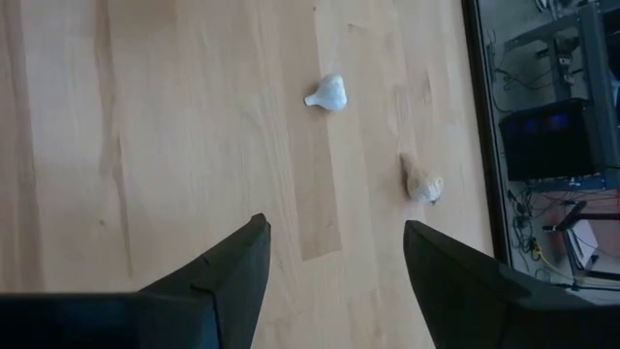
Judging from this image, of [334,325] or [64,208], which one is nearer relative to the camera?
[64,208]

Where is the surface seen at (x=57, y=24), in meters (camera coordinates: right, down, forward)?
(-0.170, -0.101, 0.208)

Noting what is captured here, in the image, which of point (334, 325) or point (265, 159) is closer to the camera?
point (265, 159)

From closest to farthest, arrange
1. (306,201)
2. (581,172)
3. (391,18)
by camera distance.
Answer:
(306,201)
(391,18)
(581,172)

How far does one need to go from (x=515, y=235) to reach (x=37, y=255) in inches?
104.43

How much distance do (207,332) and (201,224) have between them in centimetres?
20.6

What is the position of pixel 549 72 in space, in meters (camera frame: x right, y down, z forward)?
(1.941, -0.841, 2.535)

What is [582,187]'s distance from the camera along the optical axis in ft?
6.830

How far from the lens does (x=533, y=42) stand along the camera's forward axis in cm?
255.1

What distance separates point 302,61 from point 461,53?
0.309m

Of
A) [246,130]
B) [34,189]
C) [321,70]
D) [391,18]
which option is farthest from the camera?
[391,18]

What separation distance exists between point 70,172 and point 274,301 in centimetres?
18.4

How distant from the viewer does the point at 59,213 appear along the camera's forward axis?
0.199m

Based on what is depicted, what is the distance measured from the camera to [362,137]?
1.162 feet

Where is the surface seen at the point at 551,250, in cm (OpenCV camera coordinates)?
(195.1, 61.2, 252.9)

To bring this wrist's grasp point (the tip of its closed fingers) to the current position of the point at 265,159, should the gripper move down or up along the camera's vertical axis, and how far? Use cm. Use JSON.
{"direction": "up", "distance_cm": 3.3}

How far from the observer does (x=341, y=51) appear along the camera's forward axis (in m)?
0.348

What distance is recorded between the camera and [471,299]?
7.0 centimetres

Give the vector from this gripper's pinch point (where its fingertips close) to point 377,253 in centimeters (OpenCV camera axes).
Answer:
(6.2, 6.8, 24.0)

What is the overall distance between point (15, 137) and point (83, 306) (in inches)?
8.87

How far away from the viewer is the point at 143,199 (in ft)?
0.744

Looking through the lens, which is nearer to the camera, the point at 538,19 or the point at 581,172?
the point at 581,172

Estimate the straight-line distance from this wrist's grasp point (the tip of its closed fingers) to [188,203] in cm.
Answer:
17.2

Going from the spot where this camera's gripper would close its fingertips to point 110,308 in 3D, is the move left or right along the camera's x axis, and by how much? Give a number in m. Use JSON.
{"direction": "left", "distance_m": 0.033}

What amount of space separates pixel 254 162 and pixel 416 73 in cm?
26.9

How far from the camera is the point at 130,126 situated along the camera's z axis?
0.226m

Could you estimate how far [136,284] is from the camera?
0.219m
